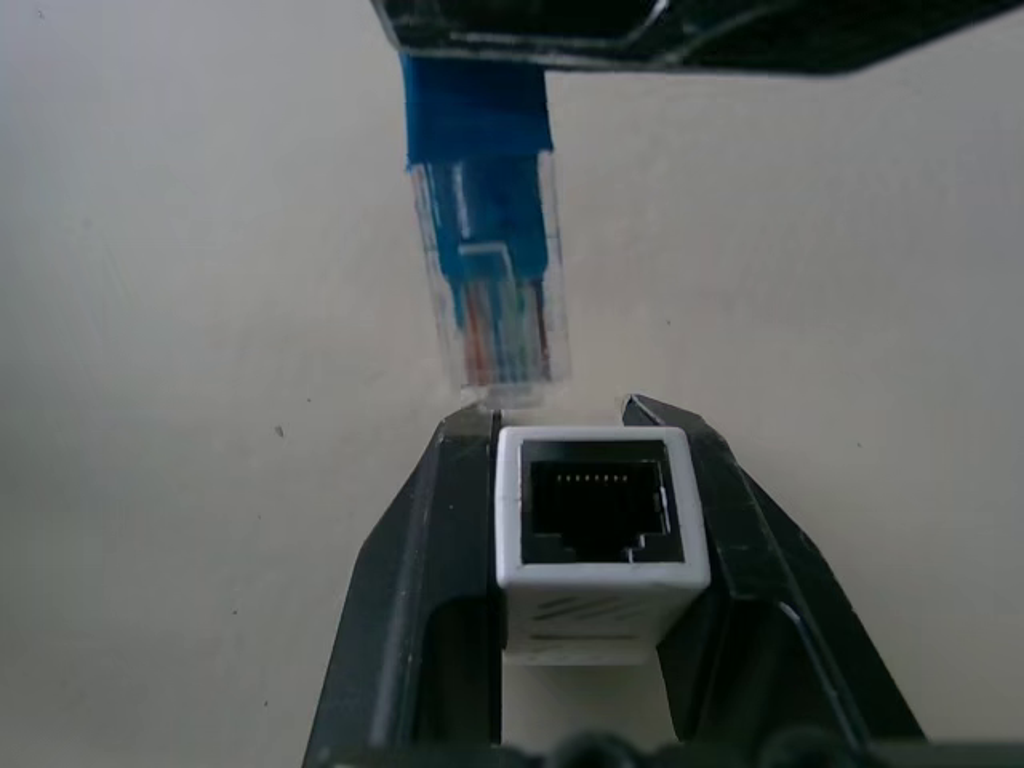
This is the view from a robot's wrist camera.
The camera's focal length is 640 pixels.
**Looking at the white coupler, how wide is it?**
0.021 metres

**depth from camera for the white coupler**
0.071 metres

